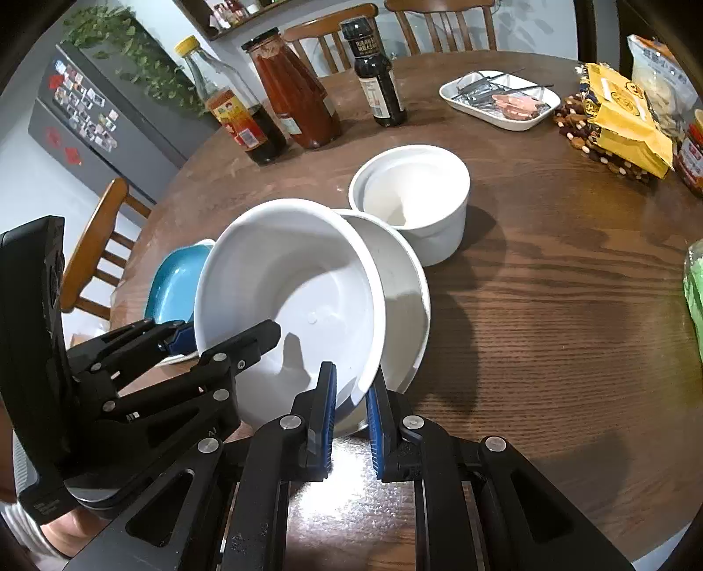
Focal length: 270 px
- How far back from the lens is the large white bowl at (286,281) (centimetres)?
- It's 16.7 cm away.
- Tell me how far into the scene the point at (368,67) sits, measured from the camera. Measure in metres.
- 0.221 m, roughly.
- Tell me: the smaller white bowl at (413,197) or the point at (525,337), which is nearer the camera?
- Pretty sure it's the point at (525,337).
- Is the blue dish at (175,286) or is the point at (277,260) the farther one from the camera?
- I think the blue dish at (175,286).
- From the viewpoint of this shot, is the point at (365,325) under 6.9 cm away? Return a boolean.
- false
